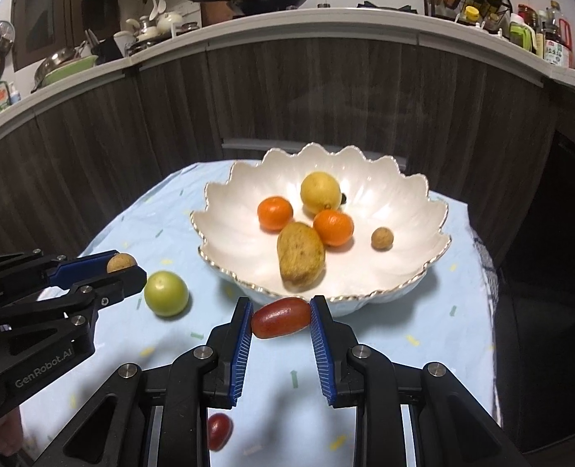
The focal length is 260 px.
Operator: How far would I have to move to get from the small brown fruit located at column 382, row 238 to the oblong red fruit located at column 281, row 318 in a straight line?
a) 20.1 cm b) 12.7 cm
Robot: a
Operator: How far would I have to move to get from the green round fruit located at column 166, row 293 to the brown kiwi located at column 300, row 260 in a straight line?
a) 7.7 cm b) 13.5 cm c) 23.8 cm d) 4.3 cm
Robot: b
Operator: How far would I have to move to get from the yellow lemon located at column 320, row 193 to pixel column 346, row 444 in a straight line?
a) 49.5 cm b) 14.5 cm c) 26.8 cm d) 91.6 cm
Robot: c
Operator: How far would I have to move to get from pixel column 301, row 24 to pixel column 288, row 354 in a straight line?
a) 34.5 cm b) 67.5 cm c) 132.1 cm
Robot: b
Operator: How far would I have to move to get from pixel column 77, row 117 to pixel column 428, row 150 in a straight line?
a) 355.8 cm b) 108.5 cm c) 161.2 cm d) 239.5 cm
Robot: b
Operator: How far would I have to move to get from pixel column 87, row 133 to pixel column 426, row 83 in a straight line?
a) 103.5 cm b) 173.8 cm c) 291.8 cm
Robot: a
